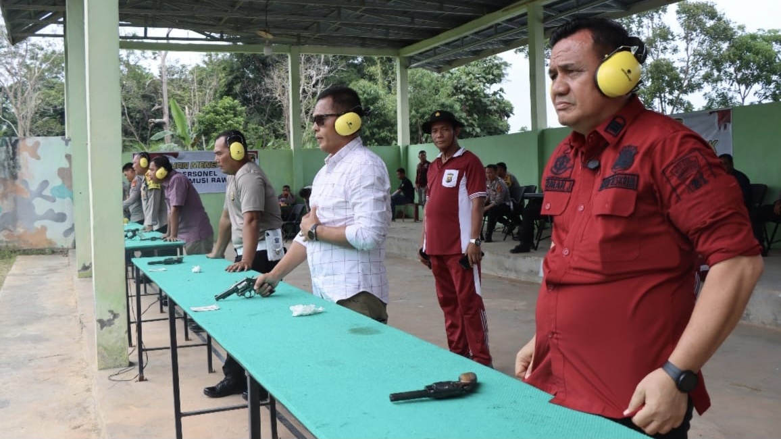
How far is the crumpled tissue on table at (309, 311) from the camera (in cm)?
285.9
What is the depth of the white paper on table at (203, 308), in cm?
309.0
